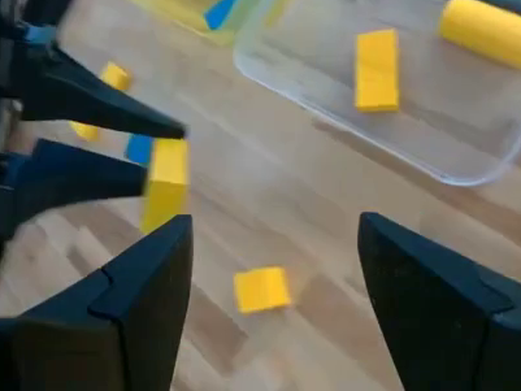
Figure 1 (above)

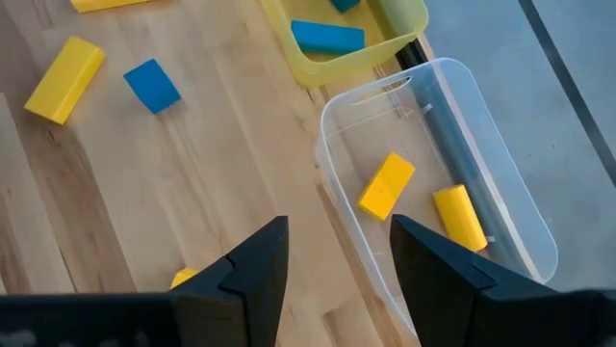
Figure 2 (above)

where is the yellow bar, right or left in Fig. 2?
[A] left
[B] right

A

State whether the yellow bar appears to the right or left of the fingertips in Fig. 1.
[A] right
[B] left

A

